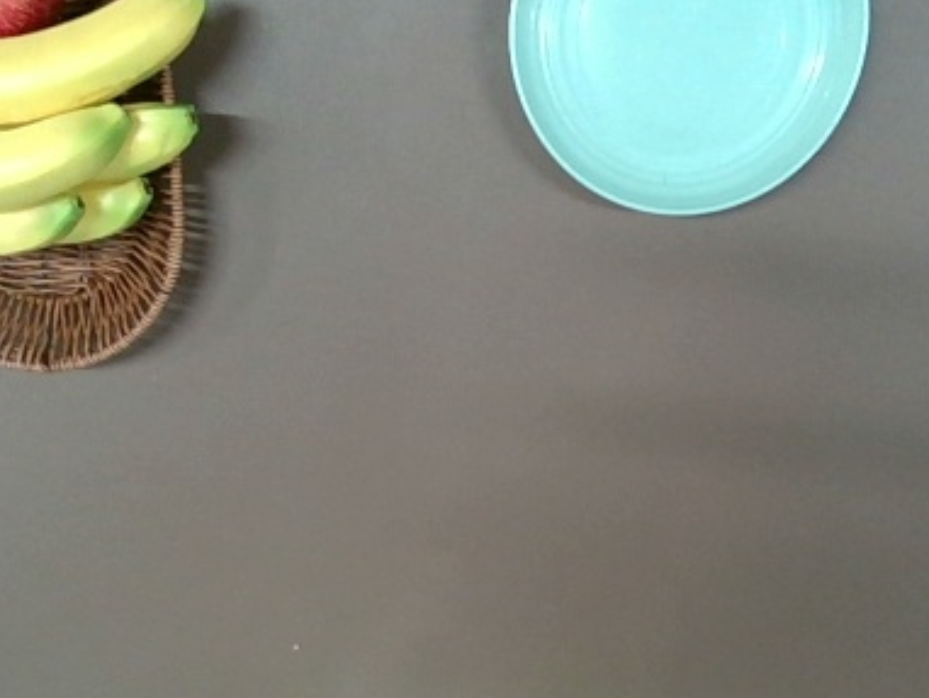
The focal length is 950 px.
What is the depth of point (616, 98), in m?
0.549
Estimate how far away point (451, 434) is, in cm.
63.0
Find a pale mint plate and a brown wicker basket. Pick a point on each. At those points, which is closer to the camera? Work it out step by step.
Pale mint plate: pixel (691, 10), depth ≈ 53.3 cm
Brown wicker basket: pixel (69, 307), depth ≈ 59.2 cm
Depths: 53.3 < 59.2
Answer: pale mint plate
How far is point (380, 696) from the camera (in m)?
0.703
